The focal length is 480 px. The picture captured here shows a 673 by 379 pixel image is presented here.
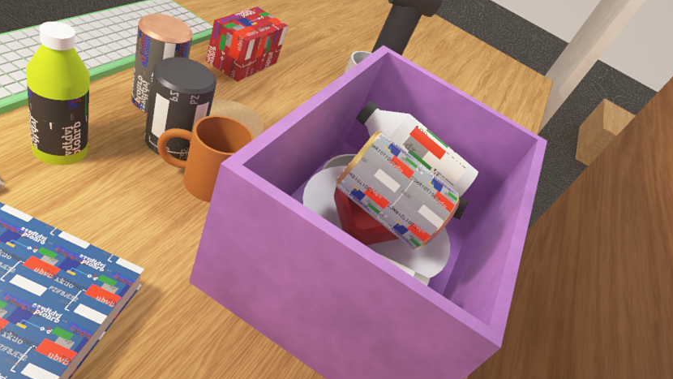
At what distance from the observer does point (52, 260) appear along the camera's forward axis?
43.2 cm

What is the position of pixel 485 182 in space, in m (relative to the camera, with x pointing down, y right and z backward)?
(-0.011, 0.218, -0.705)

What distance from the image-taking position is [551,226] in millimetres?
1420

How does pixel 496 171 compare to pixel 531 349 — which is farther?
pixel 531 349

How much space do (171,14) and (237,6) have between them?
7.44 inches

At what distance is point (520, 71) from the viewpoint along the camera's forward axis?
1.32m

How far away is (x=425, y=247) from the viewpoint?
58.5 centimetres

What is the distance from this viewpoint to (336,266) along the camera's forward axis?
39.2 centimetres

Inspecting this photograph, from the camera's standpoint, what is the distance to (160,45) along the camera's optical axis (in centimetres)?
58.9

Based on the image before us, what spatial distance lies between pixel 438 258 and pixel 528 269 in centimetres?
93.6

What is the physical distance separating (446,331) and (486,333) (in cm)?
3.0

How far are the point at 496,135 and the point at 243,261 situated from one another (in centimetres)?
40.3

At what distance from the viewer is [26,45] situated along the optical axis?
0.65 metres

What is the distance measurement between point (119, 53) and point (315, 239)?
50.3 cm

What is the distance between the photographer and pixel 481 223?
2.167 feet

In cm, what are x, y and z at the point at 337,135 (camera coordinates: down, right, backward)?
(-7.8, 0.2, -69.1)

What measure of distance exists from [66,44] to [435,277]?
49.9 cm

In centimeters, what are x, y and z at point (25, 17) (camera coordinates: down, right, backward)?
(-66.4, -120.1, -184.0)

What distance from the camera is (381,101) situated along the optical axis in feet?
2.34

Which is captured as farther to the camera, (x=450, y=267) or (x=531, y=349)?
(x=531, y=349)
